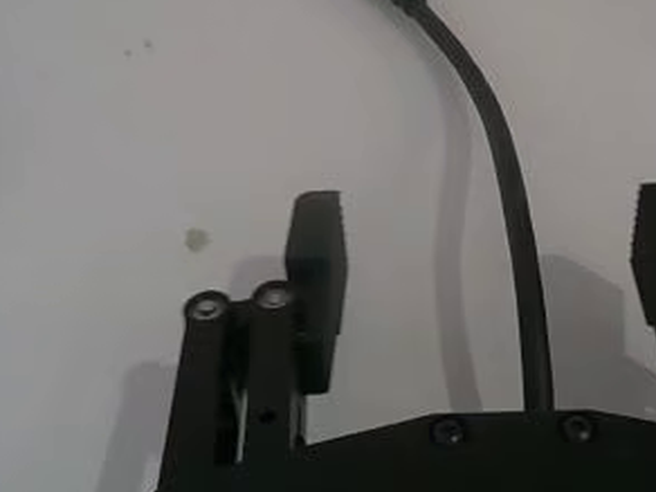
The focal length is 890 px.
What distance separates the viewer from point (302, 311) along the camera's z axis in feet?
0.49

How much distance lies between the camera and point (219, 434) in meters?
0.13

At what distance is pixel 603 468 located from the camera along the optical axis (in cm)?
10.3

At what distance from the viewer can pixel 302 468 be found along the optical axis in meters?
0.11

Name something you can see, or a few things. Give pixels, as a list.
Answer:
- data cable (511, 176)

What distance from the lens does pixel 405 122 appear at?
8.19 inches

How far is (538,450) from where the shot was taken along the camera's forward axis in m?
0.10

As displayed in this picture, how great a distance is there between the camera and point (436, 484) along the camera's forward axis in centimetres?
10.4

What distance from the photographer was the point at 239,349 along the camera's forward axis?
0.482 feet

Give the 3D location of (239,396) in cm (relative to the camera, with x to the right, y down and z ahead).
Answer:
(-1.3, 2.3, 14.3)
